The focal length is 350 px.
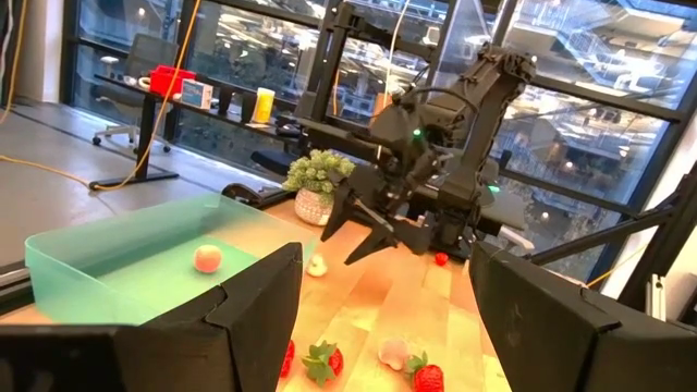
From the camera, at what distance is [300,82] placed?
10.905ft

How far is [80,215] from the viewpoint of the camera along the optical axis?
222.1cm

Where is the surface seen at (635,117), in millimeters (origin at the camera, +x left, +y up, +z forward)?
(-2170, 634, 2666)

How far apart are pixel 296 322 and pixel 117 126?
4099mm

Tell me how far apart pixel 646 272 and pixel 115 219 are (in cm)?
86.2

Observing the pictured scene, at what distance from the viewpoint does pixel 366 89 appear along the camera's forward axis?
3.12 metres

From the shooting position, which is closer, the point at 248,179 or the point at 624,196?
the point at 624,196

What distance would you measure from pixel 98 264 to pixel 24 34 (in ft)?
16.25

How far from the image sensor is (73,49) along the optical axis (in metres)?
3.90

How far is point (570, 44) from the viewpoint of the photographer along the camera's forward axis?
272.3 cm

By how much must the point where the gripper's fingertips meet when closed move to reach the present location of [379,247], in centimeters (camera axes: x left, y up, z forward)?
(-3.0, -4.9, 39.7)

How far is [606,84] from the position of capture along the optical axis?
269.1 cm

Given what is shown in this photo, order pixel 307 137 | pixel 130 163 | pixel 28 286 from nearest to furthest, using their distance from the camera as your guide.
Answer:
pixel 28 286
pixel 307 137
pixel 130 163

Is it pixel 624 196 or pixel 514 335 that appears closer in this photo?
pixel 514 335

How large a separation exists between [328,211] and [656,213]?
0.61 meters

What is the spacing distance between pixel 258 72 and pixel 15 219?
2205 millimetres

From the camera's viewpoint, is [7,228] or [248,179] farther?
[248,179]

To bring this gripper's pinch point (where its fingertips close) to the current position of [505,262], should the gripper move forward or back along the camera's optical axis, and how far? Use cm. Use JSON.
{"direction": "back", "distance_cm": 2.2}

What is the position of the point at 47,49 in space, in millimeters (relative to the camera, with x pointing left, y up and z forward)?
(3293, 1629, 3778)

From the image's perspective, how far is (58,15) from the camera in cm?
374.1

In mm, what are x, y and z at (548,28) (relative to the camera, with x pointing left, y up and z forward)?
(-1551, 1351, 2754)

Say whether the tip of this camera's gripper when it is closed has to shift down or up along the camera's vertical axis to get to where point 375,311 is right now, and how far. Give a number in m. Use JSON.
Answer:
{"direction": "down", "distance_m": 0.131}

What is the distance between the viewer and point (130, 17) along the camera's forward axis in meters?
3.64

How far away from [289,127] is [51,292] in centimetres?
212.7

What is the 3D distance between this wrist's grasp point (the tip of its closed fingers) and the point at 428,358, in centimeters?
35.0

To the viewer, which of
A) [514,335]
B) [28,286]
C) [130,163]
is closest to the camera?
[514,335]

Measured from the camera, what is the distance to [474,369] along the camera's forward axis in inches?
16.16
